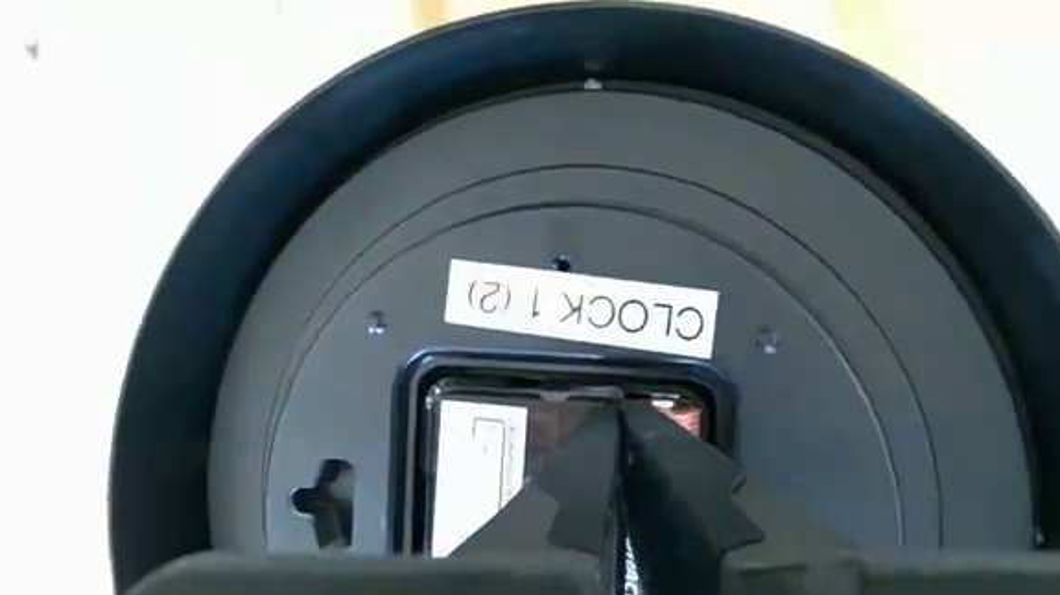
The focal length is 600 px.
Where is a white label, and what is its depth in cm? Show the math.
Position in the image: (539, 303)
Edges: (448, 292), (714, 325)
Apparent span = sqrt((714 - 448)^2 + (325 - 292)^2) = 268 px
Physical span: about 5.3 cm
Distance from the camera = focal length * physical span / apparent span = 600 * 5.3 / 268 = 11.9 cm
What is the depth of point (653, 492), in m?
0.080
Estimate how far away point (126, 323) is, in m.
0.184
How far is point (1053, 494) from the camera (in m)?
0.117
